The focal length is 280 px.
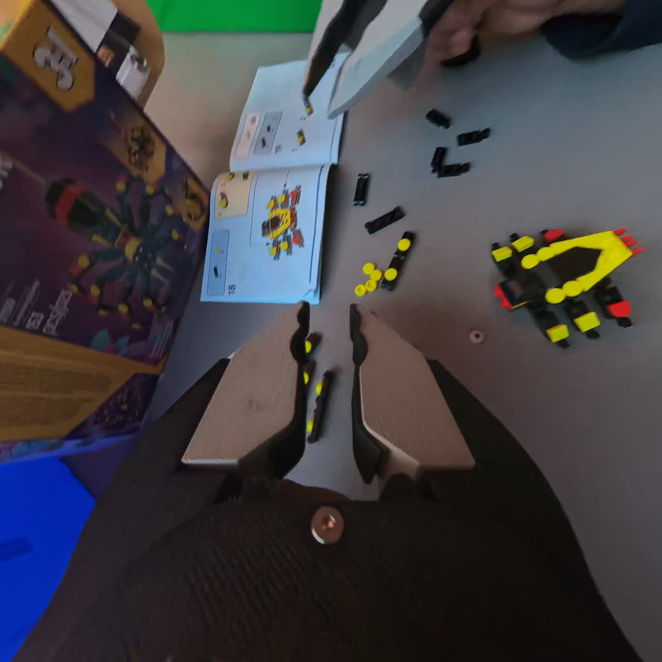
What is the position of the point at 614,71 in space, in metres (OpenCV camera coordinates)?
(0.210, -0.193, 0.206)

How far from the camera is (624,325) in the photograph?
147 millimetres

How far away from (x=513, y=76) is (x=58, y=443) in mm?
415

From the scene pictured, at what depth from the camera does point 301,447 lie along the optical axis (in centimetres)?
7.7

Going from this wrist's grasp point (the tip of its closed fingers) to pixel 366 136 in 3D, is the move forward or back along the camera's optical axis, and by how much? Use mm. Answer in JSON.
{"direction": "forward", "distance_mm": 88}

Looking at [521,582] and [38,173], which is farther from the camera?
[38,173]

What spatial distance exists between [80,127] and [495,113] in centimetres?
27.8

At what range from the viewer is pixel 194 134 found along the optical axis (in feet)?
0.95

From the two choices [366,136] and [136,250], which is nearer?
[136,250]

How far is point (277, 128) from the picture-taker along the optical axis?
0.26m

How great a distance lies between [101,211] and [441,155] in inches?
9.20

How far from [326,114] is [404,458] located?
0.30 metres

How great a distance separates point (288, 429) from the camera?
7.1 centimetres

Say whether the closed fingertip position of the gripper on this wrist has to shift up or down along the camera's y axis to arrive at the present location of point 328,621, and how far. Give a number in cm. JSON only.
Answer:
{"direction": "down", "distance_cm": 5.6}

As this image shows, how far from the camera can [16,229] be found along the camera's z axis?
12.7 centimetres

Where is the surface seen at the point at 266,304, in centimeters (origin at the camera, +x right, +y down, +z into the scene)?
(-5.1, -2.0, 21.8)

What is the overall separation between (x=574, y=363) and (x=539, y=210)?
0.347ft

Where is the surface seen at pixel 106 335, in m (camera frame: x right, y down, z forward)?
(-0.140, 0.003, 0.174)

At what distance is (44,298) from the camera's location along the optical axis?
0.14 metres

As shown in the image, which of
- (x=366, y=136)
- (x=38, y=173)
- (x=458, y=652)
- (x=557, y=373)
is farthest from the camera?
(x=366, y=136)

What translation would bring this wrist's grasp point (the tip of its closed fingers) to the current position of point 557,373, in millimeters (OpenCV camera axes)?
(133, 40, 11)

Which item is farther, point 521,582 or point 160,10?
point 160,10

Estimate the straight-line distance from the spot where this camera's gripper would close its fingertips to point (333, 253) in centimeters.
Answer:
7.9

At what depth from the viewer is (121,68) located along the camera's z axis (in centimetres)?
20.8

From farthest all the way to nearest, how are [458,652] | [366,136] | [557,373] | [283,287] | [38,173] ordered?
[366,136]
[283,287]
[557,373]
[38,173]
[458,652]

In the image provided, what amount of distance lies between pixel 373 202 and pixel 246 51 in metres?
0.26

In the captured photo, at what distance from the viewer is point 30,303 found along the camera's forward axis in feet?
0.45
